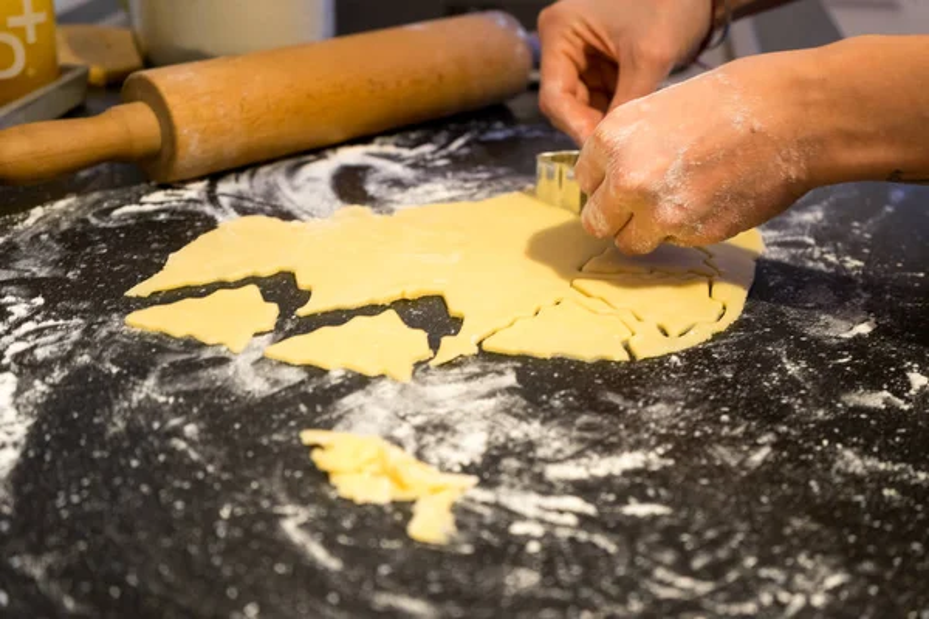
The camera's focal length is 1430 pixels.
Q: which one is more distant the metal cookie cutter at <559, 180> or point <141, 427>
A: the metal cookie cutter at <559, 180>
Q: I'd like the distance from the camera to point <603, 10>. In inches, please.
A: 22.0 in
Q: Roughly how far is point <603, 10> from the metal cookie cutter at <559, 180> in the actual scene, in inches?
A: 2.7 in
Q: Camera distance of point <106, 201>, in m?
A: 0.562 m
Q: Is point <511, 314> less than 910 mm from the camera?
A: yes
